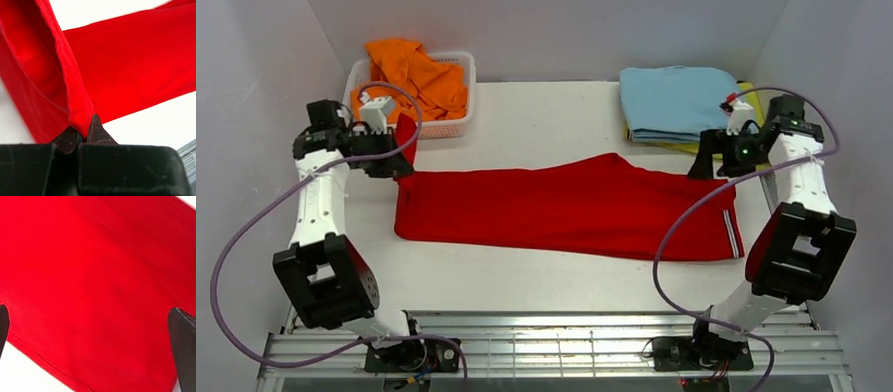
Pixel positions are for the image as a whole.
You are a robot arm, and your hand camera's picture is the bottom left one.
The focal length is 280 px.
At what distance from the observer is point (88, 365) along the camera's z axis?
0.319m

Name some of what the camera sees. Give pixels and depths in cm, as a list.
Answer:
- trousers [85,249]: 28.1 cm

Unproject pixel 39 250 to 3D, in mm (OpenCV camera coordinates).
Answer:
(-63, -47, 297)

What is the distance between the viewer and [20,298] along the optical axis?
0.322 metres

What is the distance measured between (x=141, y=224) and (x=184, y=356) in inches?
6.39

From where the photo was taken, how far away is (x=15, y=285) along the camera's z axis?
0.320 m

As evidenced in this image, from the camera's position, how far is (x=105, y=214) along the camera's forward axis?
0.267 metres

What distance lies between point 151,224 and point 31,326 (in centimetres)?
17.8

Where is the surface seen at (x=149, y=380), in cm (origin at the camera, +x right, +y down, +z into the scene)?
(5.4, 9.1, 29.7)

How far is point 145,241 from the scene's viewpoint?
0.856ft

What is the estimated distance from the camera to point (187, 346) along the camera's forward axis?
0.123 m

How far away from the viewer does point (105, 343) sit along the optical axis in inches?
11.93

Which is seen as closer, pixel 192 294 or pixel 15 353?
pixel 192 294

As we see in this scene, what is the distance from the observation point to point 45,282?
0.305 m

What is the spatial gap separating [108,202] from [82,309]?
0.114m

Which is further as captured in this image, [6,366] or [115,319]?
[6,366]

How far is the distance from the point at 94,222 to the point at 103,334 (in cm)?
11.7
